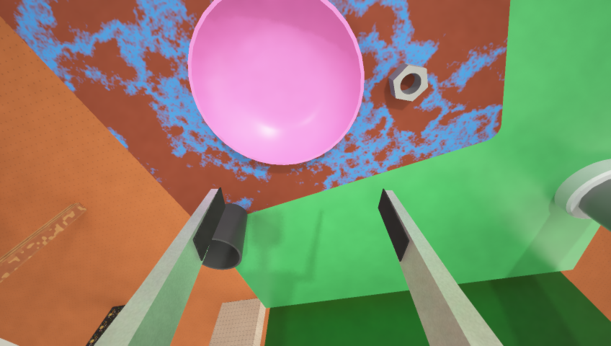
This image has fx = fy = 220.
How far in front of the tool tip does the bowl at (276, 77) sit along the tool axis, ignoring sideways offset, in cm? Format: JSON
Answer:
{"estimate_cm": 14.8}
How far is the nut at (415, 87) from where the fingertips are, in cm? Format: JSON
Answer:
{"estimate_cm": 18.5}
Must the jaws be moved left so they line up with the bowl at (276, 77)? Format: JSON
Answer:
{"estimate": true}
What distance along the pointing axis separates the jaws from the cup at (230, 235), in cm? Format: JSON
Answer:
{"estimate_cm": 9.1}
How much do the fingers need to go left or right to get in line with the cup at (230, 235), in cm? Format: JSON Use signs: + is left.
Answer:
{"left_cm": 9.4}
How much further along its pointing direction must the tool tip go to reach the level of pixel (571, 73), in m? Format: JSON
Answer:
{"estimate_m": 0.146}
